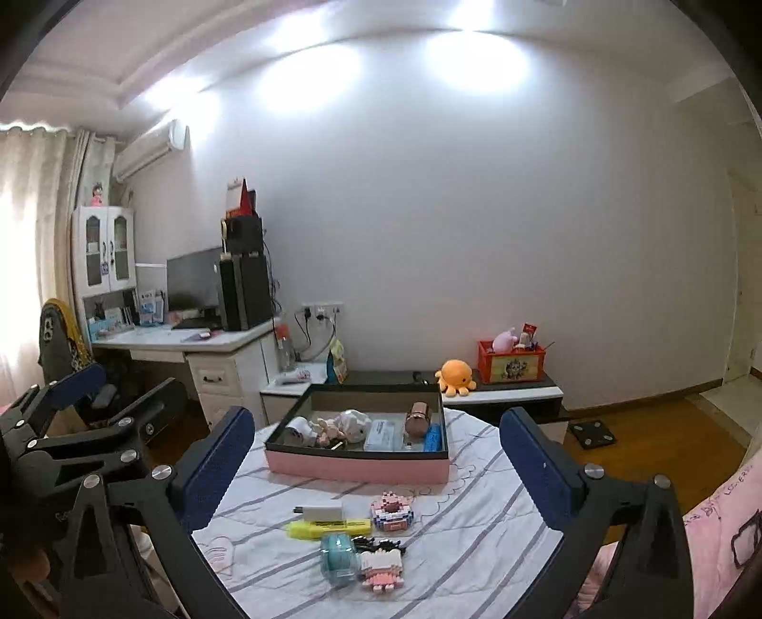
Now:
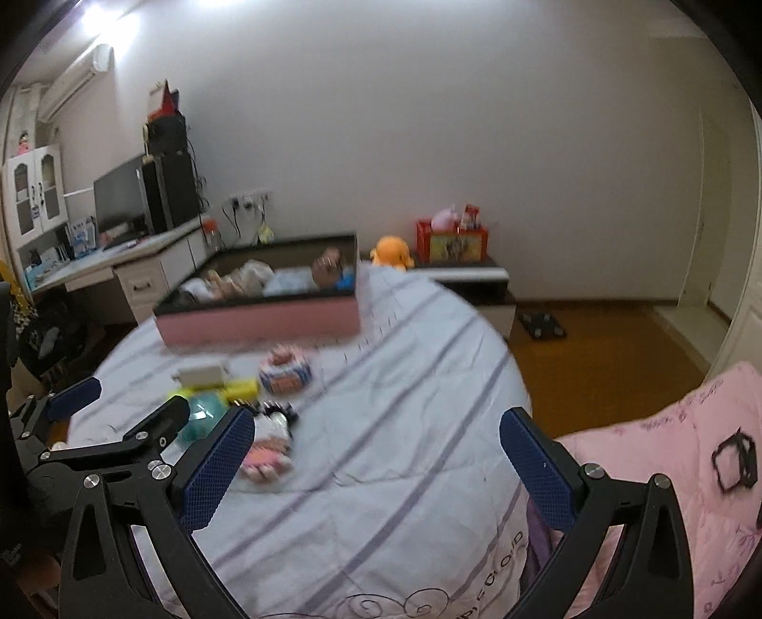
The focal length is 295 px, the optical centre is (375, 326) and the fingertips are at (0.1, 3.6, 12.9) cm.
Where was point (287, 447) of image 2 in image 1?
[400, 571]
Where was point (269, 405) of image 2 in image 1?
[383, 540]
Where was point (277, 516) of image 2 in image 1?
[394, 615]
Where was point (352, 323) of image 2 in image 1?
[443, 476]
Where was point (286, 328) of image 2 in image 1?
[389, 477]
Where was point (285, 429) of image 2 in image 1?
[400, 559]
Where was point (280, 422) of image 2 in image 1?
[397, 555]
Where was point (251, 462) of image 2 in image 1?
[378, 582]
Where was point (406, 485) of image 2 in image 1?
[484, 594]
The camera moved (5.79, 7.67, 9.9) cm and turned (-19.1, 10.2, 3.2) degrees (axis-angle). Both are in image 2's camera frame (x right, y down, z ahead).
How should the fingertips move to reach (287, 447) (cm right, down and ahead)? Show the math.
In image 1: (400, 571)
Lens distortion: too large to triangulate
Estimated depth ~ 20.5 cm
Right of the camera ~ -6.7 cm
Down from the camera ~ 9.3 cm
From the fingertips = (right, down, depth) - fingertips = (-6.7, 9.3, 20.5) - (0.1, 3.6, 12.9) = (-6.8, 5.7, 7.6) cm
Between the fingers? no
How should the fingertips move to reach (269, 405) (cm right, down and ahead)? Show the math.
In image 1: (383, 540)
Lens distortion: too large to triangulate
Estimated depth ~ 23.3 cm
Right of the camera ~ -9.0 cm
Down from the camera ~ 6.8 cm
From the fingertips = (right, down, depth) - fingertips = (-9.0, 6.8, 23.3) - (0.1, 3.6, 12.9) = (-9.1, 3.2, 10.4) cm
Between the fingers? no
